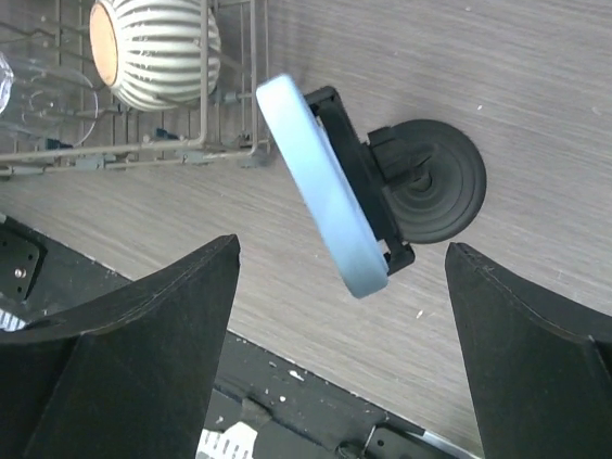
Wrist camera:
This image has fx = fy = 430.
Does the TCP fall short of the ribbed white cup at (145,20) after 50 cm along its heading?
no

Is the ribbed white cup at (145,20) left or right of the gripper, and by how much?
Something like 5.6 in to the left.

